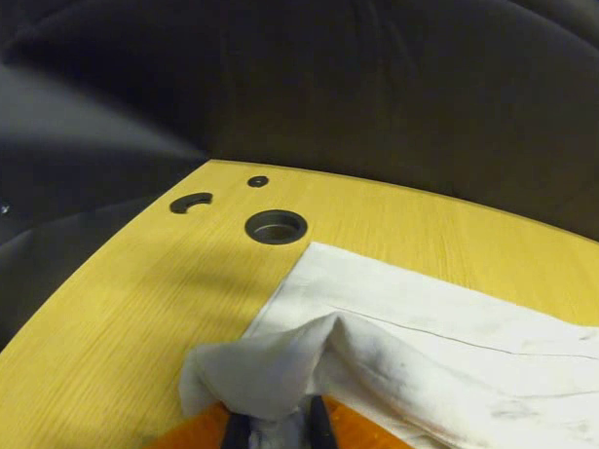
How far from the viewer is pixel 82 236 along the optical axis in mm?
356

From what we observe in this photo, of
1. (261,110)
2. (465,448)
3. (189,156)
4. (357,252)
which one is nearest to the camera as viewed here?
(465,448)

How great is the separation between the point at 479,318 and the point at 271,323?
0.135m

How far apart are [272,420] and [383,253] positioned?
160 millimetres

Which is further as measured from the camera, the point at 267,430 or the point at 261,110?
the point at 261,110

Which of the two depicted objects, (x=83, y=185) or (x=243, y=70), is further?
(x=83, y=185)

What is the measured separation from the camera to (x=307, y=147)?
326 mm

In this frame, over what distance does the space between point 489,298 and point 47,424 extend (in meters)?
0.291

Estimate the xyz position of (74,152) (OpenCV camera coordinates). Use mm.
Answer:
(-275, -117, 308)

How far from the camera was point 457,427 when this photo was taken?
0.322ft

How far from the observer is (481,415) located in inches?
4.18

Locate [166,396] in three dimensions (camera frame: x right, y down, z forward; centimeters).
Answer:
(-6.5, 9.3, 11.9)

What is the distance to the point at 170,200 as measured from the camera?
0.299m

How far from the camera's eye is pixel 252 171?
356 millimetres

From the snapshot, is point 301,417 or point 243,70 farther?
point 243,70

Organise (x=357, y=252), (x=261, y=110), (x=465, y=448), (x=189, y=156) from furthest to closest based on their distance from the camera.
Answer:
(x=189, y=156)
(x=261, y=110)
(x=357, y=252)
(x=465, y=448)

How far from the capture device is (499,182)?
27.8 cm

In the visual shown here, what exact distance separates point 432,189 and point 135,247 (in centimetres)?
29.8

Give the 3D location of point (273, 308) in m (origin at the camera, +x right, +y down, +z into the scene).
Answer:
(-0.016, 0.056, 0.178)

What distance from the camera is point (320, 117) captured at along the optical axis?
0.288m

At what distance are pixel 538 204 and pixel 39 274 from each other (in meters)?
0.648

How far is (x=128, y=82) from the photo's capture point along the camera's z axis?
11.04 inches

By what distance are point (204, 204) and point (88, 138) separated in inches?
7.69
